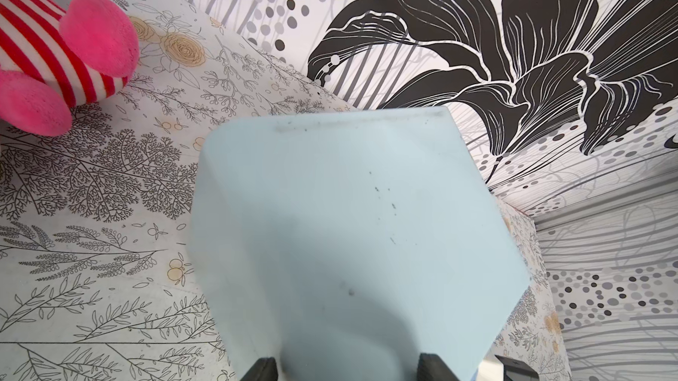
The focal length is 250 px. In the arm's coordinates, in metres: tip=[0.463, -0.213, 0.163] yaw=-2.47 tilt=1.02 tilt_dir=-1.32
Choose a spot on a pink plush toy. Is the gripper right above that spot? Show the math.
Pink plush toy: pixel (49, 63)
Where the gripper would land: (343, 366)
Error right in the image ≈ -0.152 m
Error up in the image ≈ 0.154 m
Image right, in the arm's axes = (cos(yaw), sin(yaw)) = (cos(-2.47), sin(-2.47)) = (-0.783, -0.622)
Image up, in the arm's axes = (-sin(yaw), cos(yaw)) = (0.622, -0.783)
Move = error right × image right + error up × image up = -0.152 × (-0.783, -0.622) + 0.154 × (0.622, -0.783) = (0.215, -0.026) m
Goal = tip + move = (0.463, -0.213) + (0.215, -0.026) = (0.678, -0.239) m
Length of the move = √(0.215² + (-0.026)²) = 0.217 m
Lined up (within 0.02 m)? 0.217 ≥ 0.02, so no
